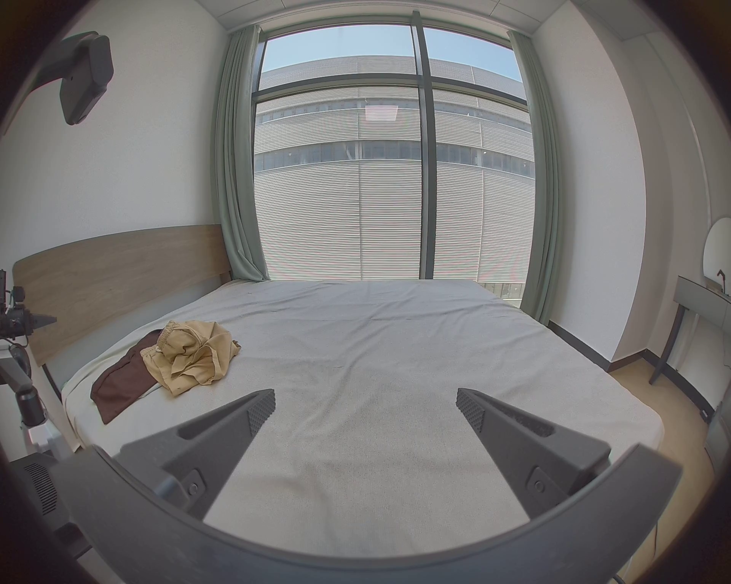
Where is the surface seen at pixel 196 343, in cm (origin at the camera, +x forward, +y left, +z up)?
(48.5, 52.1, -15.8)

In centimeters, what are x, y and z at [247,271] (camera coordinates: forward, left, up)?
(138.9, 90.9, 16.1)

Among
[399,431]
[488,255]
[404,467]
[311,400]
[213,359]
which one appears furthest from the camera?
[488,255]

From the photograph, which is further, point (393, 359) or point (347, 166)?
point (347, 166)

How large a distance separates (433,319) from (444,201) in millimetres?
990

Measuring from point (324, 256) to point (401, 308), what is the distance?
0.867 metres

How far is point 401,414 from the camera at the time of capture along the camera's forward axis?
0.366 meters

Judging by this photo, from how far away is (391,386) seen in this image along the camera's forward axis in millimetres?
450

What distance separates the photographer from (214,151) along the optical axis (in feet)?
3.667

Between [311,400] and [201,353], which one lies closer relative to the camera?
[311,400]

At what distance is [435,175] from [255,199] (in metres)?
1.407

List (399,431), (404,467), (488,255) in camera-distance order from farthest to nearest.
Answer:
(488,255) > (399,431) > (404,467)

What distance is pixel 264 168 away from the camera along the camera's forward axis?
132.4 cm

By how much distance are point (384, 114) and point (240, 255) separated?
62.17 inches

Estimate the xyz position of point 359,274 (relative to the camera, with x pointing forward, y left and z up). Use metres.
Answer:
(1.587, 0.046, 0.147)

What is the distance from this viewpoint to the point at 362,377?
48.3 centimetres

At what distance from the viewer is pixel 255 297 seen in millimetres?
1079

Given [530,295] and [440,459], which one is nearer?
[440,459]

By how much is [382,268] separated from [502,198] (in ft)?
3.716

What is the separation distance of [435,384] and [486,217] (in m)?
1.425

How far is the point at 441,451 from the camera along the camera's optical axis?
27.6 centimetres

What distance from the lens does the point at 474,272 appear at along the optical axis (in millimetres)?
1456

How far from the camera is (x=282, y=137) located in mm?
1260
